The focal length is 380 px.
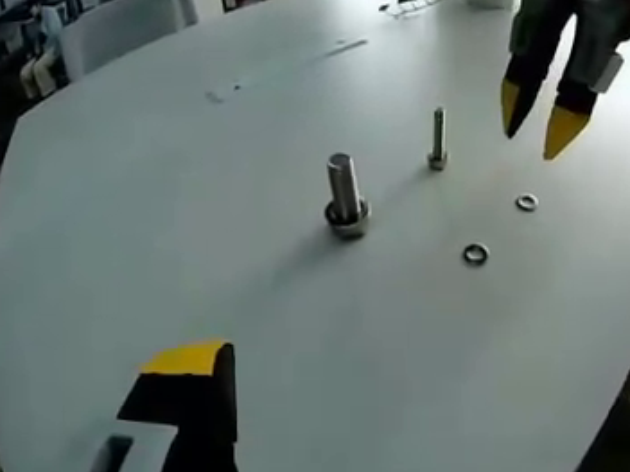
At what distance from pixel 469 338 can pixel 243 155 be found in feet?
0.98

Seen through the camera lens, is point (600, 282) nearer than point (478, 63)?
Yes

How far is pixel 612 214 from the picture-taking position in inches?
10.00

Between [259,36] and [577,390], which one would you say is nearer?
[577,390]

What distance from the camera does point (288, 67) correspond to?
576 millimetres

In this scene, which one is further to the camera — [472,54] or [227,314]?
[472,54]

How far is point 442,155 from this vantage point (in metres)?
0.33

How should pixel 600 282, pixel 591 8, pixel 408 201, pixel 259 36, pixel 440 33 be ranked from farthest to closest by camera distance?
pixel 259 36 > pixel 440 33 > pixel 408 201 > pixel 600 282 > pixel 591 8

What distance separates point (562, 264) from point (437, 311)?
0.342 feet

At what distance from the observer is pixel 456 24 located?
0.65 metres

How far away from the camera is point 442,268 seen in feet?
0.86

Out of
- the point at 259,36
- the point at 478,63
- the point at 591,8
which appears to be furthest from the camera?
the point at 259,36

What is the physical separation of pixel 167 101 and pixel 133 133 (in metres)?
0.09

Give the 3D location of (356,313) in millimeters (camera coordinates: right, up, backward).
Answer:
(26, -52, -254)

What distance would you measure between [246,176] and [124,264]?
153 millimetres

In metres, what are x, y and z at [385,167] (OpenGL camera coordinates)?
(0.066, 0.065, -0.353)

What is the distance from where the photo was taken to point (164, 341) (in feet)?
0.87

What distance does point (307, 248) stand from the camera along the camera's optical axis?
30.1 centimetres

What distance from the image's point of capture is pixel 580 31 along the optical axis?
0.17 meters

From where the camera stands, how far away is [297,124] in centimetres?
43.6

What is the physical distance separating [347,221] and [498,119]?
0.775ft

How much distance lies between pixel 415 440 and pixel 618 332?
153mm

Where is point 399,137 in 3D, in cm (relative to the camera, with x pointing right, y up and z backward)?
(8.8, 10.4, -38.5)
